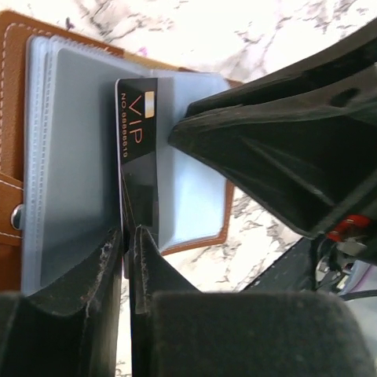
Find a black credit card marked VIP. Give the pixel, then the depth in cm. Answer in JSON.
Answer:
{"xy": [137, 149], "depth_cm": 14.6}

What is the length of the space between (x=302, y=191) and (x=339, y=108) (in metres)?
0.044

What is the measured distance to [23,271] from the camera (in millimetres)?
114

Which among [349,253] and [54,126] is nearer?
[54,126]

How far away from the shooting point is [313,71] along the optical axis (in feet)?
0.480

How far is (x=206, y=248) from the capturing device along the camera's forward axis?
9.33 inches

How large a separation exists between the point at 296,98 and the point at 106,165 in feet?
0.257

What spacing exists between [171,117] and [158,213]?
0.048m

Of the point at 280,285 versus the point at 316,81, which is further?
the point at 280,285

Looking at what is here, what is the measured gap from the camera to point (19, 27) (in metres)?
0.100

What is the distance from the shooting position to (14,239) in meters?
0.110

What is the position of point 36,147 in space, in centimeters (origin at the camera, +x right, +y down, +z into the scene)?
(-5.1, -1.4, 10.9)

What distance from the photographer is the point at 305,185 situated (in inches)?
5.86

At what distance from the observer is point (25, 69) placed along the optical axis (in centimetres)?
10.4

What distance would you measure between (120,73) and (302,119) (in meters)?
0.072

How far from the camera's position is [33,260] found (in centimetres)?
11.6

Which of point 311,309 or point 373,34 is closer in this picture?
point 311,309

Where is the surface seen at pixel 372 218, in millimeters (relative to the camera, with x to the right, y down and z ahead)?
(72, 12, 143)
